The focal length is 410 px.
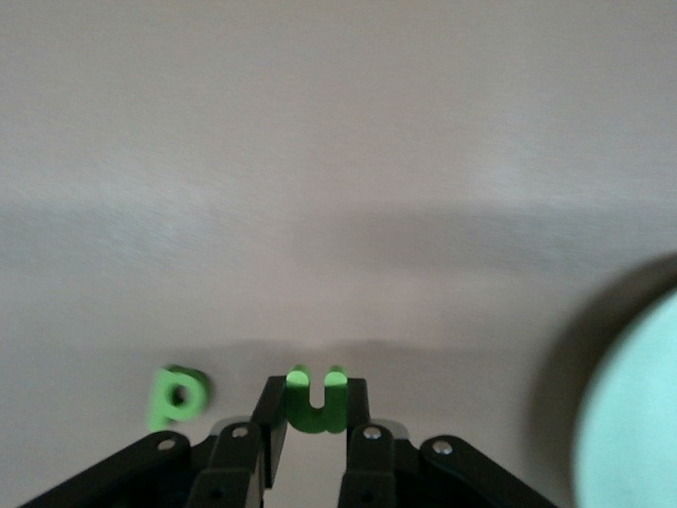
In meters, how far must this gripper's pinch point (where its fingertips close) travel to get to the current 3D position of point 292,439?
0.055

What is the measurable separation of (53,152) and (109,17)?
0.069 metres

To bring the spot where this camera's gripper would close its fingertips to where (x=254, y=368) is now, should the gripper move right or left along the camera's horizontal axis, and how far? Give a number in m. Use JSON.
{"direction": "left", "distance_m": 0.033}

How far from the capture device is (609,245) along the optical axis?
201 millimetres

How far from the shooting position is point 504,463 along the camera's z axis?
0.689ft

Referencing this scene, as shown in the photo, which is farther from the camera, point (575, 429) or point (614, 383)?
point (575, 429)

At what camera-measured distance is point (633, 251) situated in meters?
0.201

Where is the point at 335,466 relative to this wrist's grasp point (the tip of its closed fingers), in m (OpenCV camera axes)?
(0.007, 0.044, 0.045)

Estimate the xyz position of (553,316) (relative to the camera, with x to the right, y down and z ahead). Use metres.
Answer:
(0.106, 0.029, 0.204)

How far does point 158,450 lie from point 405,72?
18.1 centimetres

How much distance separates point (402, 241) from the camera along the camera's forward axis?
20.0 centimetres

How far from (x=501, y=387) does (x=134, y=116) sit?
0.735ft

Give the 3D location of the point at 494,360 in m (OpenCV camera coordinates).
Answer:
(0.077, 0.051, 0.205)

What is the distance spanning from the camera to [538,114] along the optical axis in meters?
0.196

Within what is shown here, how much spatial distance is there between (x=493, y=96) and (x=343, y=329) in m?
0.134

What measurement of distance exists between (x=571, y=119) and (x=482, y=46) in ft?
0.182

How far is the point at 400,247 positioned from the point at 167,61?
14.1cm

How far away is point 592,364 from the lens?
0.676 ft

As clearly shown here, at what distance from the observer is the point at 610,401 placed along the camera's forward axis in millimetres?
188

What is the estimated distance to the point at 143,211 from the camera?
0.198 metres

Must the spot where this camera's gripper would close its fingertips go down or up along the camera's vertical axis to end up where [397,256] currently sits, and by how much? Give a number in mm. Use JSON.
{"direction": "up", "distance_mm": 63}

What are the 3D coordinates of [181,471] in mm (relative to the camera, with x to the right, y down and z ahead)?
(-42, 56, 107)

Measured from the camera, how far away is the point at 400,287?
20.2 centimetres
